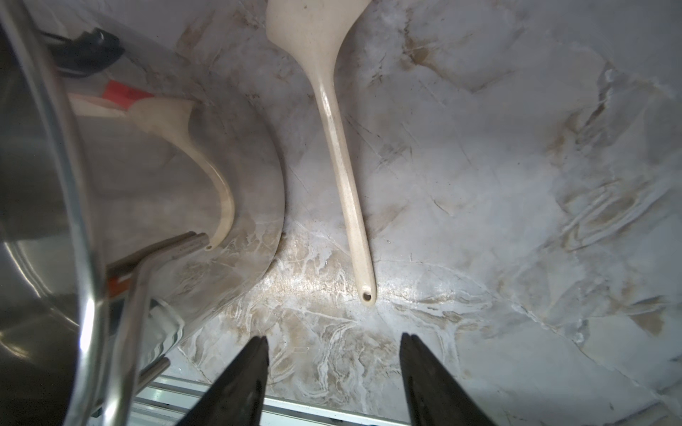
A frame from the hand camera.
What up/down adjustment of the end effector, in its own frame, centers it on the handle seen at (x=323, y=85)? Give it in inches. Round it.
up by 3 in

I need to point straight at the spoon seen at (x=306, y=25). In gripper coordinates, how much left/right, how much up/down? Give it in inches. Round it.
left by 1 in, up by 5 in

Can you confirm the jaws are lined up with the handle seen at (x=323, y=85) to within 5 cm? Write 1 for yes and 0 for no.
0

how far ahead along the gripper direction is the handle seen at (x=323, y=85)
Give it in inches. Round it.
roughly 5 in

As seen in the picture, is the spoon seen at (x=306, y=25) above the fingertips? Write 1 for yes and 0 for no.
1

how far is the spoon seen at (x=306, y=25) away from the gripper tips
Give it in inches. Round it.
roughly 7 in

